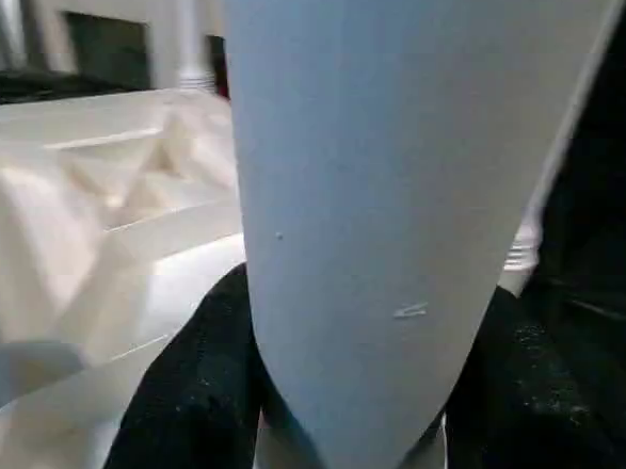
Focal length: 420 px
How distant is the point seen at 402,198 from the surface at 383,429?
roughly 41 millimetres
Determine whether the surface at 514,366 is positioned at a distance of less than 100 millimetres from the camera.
yes
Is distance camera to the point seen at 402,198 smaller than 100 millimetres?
yes
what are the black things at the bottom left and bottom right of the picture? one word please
fingers
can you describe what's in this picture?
a close-up of a smooth, pale tapered object between two black gripper fingers, with a blurry cream-coloured structure behind it on the left.
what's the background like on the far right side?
very dark, almost black
